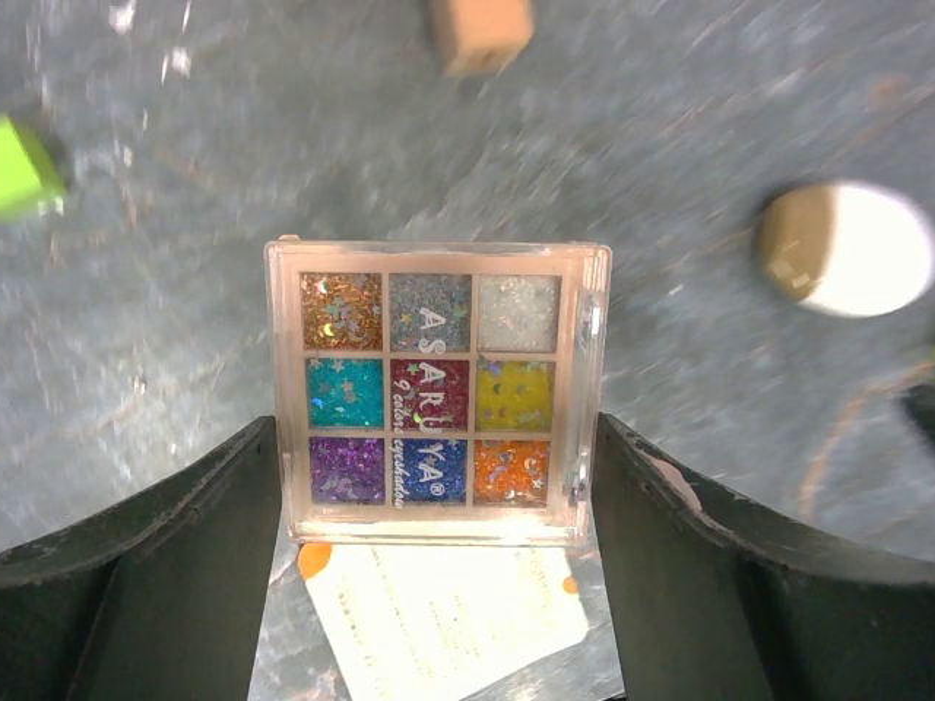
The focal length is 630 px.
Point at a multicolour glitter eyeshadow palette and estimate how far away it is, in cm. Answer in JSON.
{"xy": [437, 343], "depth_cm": 13.0}
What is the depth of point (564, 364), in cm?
13.2
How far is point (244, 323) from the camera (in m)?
0.258
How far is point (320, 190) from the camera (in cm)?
26.0
